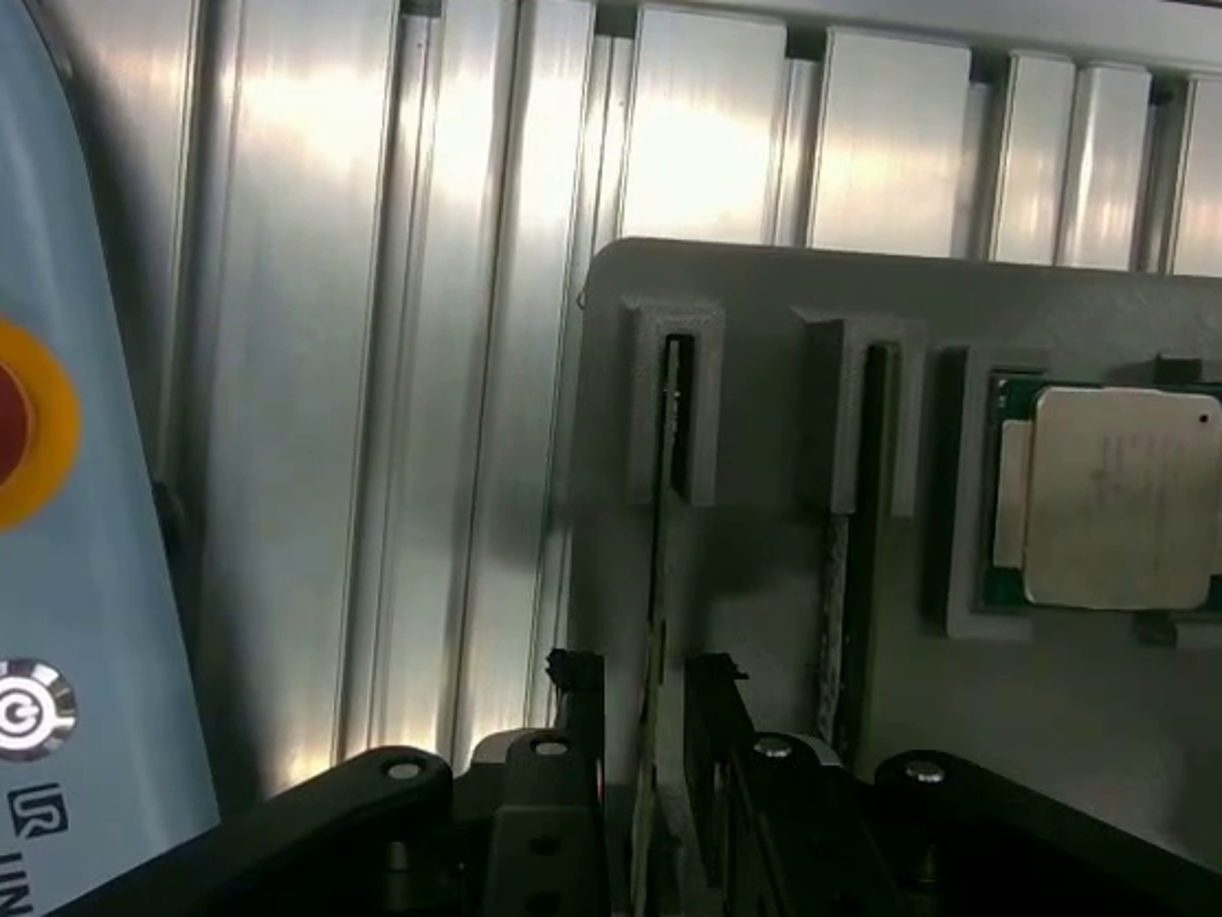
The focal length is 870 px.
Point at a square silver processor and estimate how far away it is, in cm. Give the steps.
Pixel: (1117, 484)
Endpoints: (1108, 607), (1125, 390)
Span in pixels = √((1125 − 1108)² + (607 − 390)²) = 218 px
Actual span ≈ 4.2 cm
Distance from the camera = focal length × actual span / span in pixels = 870 × 4.2 / 218 = 16.8 cm
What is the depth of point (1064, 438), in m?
0.165
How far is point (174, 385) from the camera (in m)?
0.177
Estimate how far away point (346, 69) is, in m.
0.176
